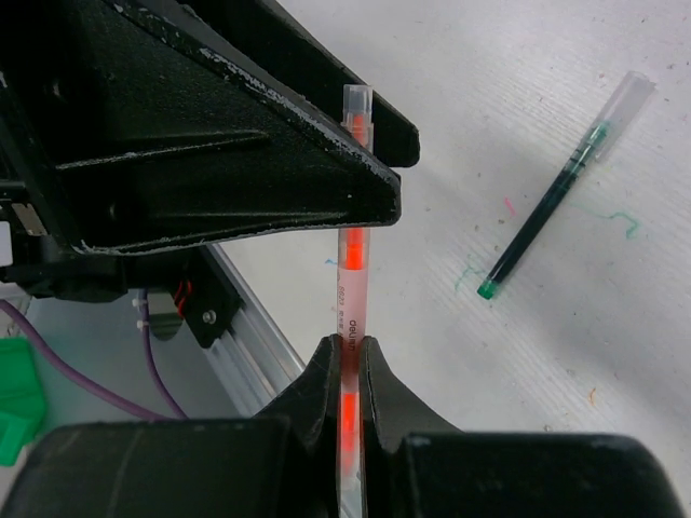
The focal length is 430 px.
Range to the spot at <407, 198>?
The range from the camera to the spot at <407, 198> is 11.7 inches.
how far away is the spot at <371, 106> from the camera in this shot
Along the camera's viewing axis, the spot at <371, 106> is 4.8 inches out.
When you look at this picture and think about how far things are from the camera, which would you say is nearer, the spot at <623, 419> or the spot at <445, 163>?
The nearer to the camera, of the spot at <623, 419> and the spot at <445, 163>, is the spot at <623, 419>.
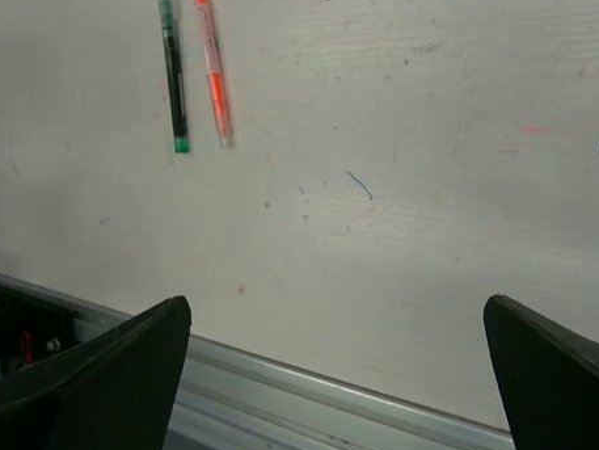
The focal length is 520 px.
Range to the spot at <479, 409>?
The range from the camera to the spot at <479, 409> is 11.8 inches.
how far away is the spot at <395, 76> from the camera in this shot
Along the camera's viewing axis, the spot at <395, 76> is 11.4 inches out.
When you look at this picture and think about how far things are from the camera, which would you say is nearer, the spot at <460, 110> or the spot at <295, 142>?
The nearer to the camera, of the spot at <460, 110> and the spot at <295, 142>, is the spot at <460, 110>.
